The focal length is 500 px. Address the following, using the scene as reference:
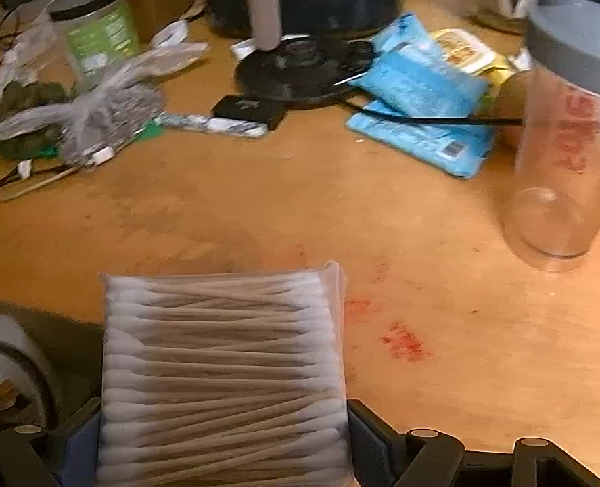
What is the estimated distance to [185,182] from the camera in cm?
42.7

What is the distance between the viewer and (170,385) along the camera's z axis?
0.12 meters

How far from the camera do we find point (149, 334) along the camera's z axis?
127 millimetres

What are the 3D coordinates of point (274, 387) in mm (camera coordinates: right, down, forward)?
(-6, 36, 124)

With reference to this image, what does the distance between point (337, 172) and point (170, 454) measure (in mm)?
332

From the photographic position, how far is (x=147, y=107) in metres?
0.50

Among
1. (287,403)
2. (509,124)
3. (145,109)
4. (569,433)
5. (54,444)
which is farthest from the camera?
(145,109)

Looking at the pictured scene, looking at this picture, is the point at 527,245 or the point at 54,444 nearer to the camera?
the point at 54,444

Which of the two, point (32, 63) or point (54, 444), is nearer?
point (54, 444)

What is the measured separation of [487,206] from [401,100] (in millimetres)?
125

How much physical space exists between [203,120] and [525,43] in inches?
12.36

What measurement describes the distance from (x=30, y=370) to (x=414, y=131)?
0.35 metres

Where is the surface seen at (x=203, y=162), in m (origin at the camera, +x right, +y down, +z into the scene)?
(-0.085, -0.073, 0.444)

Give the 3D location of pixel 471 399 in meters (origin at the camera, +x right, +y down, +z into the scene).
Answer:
(0.103, 0.088, 0.276)

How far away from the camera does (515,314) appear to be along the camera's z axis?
0.31m

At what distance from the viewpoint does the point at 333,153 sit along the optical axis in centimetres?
43.4

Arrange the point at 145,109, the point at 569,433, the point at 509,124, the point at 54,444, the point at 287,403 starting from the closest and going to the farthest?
the point at 54,444
the point at 287,403
the point at 569,433
the point at 509,124
the point at 145,109

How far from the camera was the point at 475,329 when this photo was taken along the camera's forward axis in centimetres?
30.8

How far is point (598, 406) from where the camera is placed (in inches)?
10.32

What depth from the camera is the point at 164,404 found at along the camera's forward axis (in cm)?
11.6

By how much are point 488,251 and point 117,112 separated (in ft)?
1.22

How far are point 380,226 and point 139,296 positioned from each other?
26.3 cm

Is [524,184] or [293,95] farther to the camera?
[293,95]
